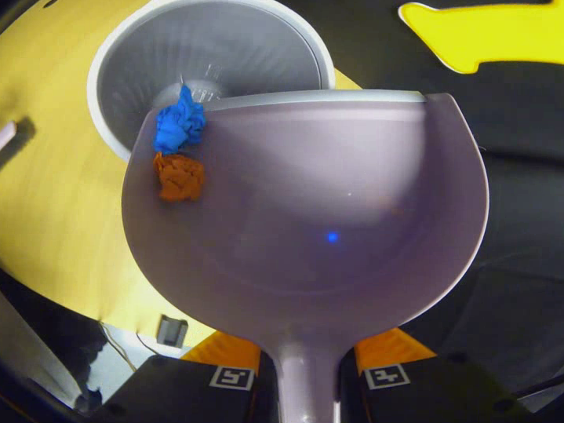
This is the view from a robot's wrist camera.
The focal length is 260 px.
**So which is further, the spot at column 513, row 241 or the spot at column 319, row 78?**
the spot at column 513, row 241

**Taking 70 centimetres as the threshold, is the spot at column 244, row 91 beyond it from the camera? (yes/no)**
no

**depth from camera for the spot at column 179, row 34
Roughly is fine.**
21 centimetres

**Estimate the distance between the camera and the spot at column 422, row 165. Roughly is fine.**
14 centimetres

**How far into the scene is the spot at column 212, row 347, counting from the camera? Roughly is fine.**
9 centimetres

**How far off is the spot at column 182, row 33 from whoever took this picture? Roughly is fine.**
21 centimetres

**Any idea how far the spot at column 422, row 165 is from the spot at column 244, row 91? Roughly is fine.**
32 centimetres

